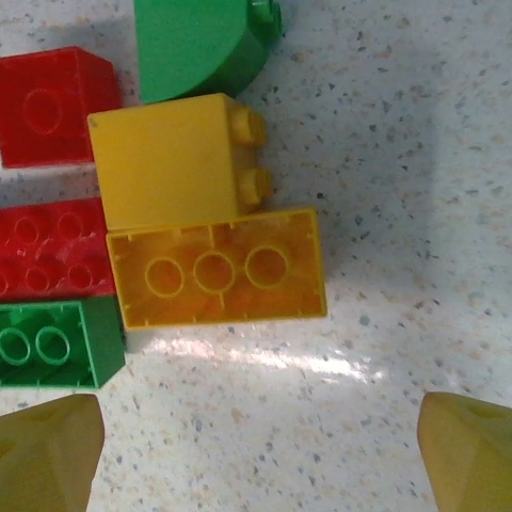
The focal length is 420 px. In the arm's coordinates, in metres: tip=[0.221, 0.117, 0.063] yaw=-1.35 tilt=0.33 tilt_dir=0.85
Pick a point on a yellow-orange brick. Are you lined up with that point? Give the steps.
Yellow-orange brick: at (217, 267)
Spot straight below the gripper: (289, 329)
Error right in the image ≈ -0.020 m
Error up in the image ≈ 0.026 m
Image right, in the arm's axes = (cos(yaw), sin(yaw)) = (cos(-1.35), sin(-1.35)) = (0.219, -0.976)
Image up, in the arm's axes = (-sin(yaw), cos(yaw)) = (0.976, 0.219)
Move = error right × image right + error up × image up = -0.020 × (0.219, -0.976) + 0.026 × (0.976, 0.219) = (0.021, 0.025) m
Goal = tip + move = (0.221, 0.117) + (0.021, 0.025) = (0.242, 0.142) m
Distance to move = √(0.021² + 0.025²) = 0.033 m
Lined up (within 0.02 m)? 0.033 ≥ 0.02, so no
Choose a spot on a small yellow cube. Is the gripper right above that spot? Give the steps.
Small yellow cube: at (166, 160)
Spot straight below the gripper: (289, 329)
Error right in the image ≈ -0.028 m
Error up in the image ≈ 0.057 m
Image right, in the arm's axes = (cos(yaw), sin(yaw)) = (cos(-1.35), sin(-1.35)) = (0.219, -0.976)
Image up, in the arm's axes = (-sin(yaw), cos(yaw)) = (0.976, 0.219)
Move = error right × image right + error up × image up = -0.028 × (0.219, -0.976) + 0.057 × (0.976, 0.219) = (0.050, 0.040) m
Goal = tip + move = (0.221, 0.117) + (0.050, 0.040) = (0.271, 0.157) m
Distance to move = √(0.050² + 0.040²) = 0.064 m
Lined up (within 0.02 m)? 0.064 ≥ 0.02, so no
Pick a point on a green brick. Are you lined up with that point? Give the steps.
Green brick: at (44, 341)
Spot straight below the gripper: (289, 329)
Error right in the image ≈ -0.082 m
Error up in the image ≈ -0.002 m
Image right, in the arm's axes = (cos(yaw), sin(yaw)) = (cos(-1.35), sin(-1.35)) = (0.219, -0.976)
Image up, in the arm's axes = (-sin(yaw), cos(yaw)) = (0.976, 0.219)
Move = error right × image right + error up × image up = -0.082 × (0.219, -0.976) + (-0.002) × (0.976, 0.219) = (-0.020, 0.080) m
Goal = tip + move = (0.221, 0.117) + (-0.020, 0.080) = (0.201, 0.197) m
Distance to move = √((-0.020)² + 0.080²) = 0.082 m
Lined up (within 0.02 m)? 0.082 ≥ 0.02, so no
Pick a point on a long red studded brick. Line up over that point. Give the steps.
Long red studded brick: at (22, 254)
Spot straight below the gripper: (289, 329)
Error right in the image ≈ -0.087 m
Error up in the image ≈ 0.029 m
Image right, in the arm's axes = (cos(yaw), sin(yaw)) = (cos(-1.35), sin(-1.35)) = (0.219, -0.976)
Image up, in the arm's axes = (-sin(yaw), cos(yaw)) = (0.976, 0.219)
Move = error right × image right + error up × image up = -0.087 × (0.219, -0.976) + 0.029 × (0.976, 0.219) = (0.009, 0.091) m
Goal = tip + move = (0.221, 0.117) + (0.009, 0.091) = (0.230, 0.208) m
Distance to move = √(0.009² + 0.091²) = 0.091 m
Lined up before the move (within 0.02 m)? 0.091 ≥ 0.02, so no
